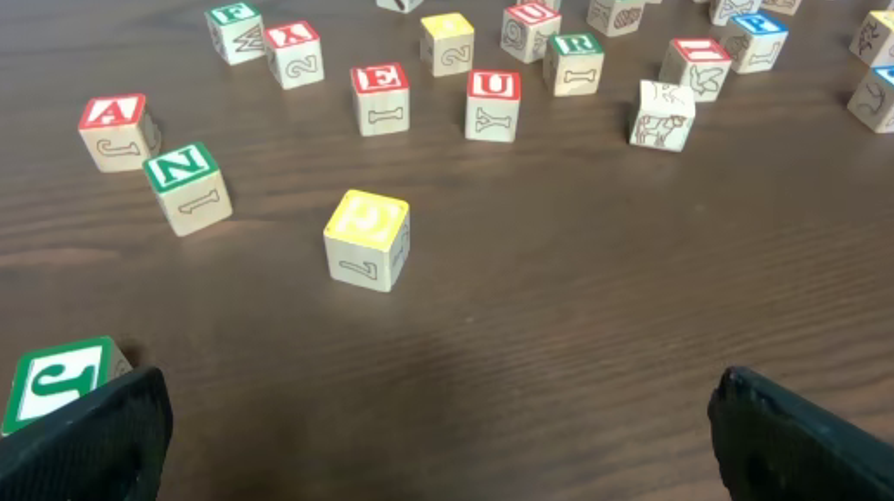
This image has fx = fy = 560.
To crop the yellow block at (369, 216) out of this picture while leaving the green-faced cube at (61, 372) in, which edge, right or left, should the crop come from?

right

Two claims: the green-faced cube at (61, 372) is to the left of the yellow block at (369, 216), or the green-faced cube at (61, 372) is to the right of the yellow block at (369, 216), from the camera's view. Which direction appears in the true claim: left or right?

left

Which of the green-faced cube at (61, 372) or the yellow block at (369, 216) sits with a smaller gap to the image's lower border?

the green-faced cube

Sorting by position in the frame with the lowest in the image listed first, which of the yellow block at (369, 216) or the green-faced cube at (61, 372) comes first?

the green-faced cube

